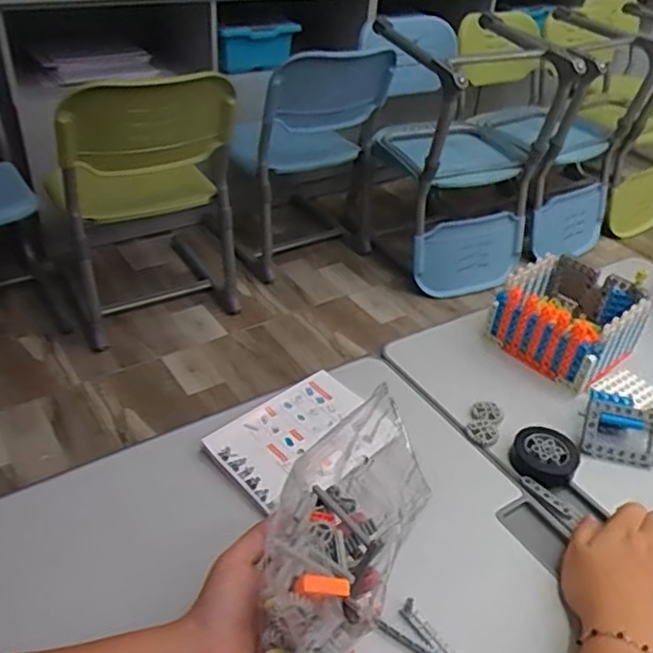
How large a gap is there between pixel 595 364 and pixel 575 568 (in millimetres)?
242

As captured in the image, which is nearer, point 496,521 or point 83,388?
point 496,521

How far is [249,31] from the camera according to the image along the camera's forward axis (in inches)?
75.84

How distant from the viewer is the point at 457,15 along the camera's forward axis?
2.054 m

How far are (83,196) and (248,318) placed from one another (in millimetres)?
535

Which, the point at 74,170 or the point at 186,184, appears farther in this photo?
the point at 186,184

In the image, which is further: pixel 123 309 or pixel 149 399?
pixel 123 309

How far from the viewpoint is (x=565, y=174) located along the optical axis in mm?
2419

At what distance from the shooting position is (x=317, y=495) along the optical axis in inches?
18.73

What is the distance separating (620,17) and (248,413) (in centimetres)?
212.8

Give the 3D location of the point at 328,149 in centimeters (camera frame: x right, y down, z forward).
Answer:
(0.6, -50.8, 182.2)

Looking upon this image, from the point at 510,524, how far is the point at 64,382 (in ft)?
4.006

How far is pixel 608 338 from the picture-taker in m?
0.648

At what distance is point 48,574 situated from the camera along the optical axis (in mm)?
552

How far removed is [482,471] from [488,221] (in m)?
1.361

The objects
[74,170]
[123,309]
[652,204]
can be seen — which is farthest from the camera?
[652,204]

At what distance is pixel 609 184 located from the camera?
2.116m

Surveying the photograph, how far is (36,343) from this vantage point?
5.193 feet

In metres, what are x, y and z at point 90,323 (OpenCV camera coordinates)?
(-0.600, -0.008, 1.617)

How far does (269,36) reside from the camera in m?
1.972

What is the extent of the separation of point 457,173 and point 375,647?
153.2 centimetres

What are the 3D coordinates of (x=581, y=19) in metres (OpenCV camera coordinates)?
(0.814, -0.982, 2.034)

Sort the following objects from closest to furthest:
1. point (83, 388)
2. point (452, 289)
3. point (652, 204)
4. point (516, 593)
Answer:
point (516, 593), point (83, 388), point (452, 289), point (652, 204)
